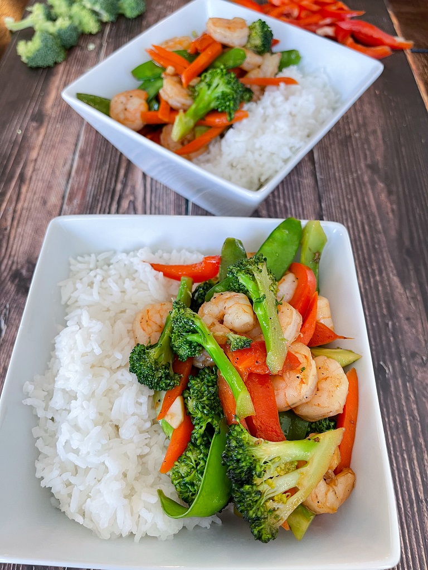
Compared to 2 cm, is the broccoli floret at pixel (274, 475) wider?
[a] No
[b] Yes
[b]
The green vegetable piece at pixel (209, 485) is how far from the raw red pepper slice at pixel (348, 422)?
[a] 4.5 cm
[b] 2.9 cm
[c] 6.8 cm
[c]
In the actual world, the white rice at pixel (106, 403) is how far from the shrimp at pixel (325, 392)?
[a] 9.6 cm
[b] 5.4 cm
[a]
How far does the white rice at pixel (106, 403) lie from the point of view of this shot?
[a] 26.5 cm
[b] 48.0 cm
[a]
